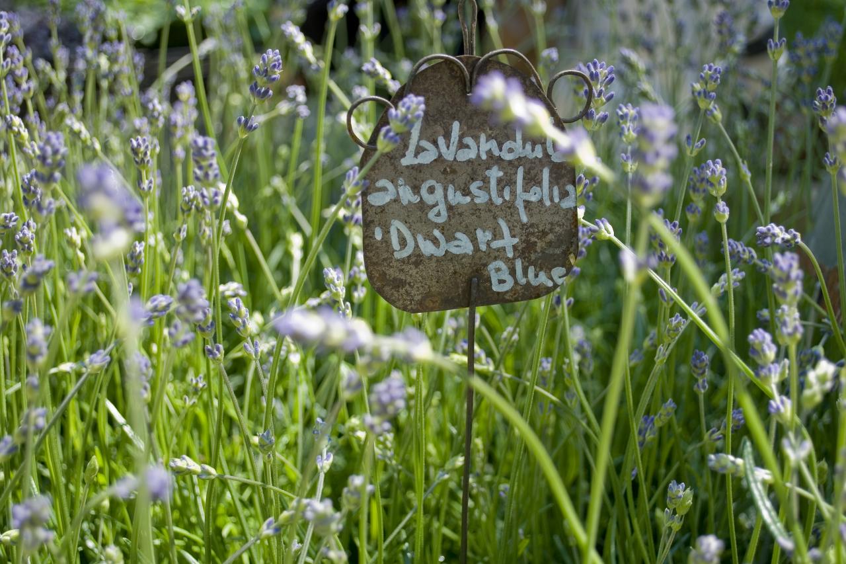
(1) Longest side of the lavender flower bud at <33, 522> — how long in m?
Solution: 0.018 metres
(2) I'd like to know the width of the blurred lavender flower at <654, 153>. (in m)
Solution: 0.012 metres
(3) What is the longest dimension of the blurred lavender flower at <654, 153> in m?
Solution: 0.031 metres
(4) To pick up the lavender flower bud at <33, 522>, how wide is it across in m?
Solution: 0.011 metres
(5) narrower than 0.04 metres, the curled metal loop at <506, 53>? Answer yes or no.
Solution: yes
